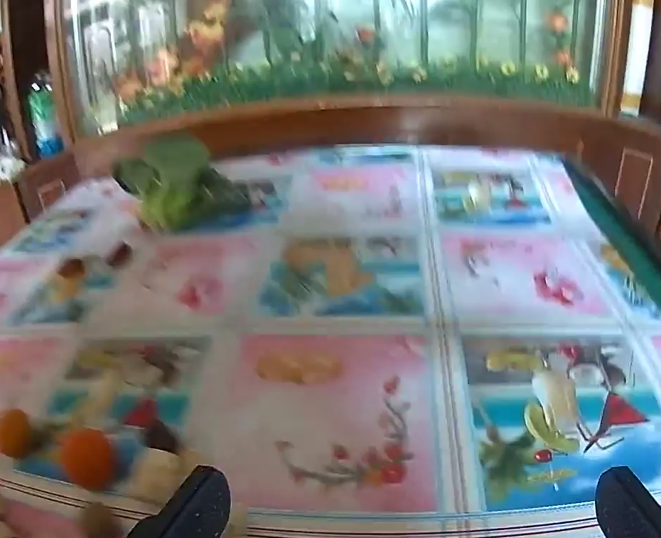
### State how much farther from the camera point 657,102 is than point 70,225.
55.8 centimetres.

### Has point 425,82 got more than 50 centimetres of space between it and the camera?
Yes

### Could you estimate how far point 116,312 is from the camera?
34.2 centimetres.

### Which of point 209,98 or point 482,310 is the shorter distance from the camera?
I'd say point 482,310.

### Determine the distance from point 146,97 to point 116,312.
About 119.0 centimetres.

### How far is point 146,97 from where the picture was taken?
Approximately 127.2 centimetres.

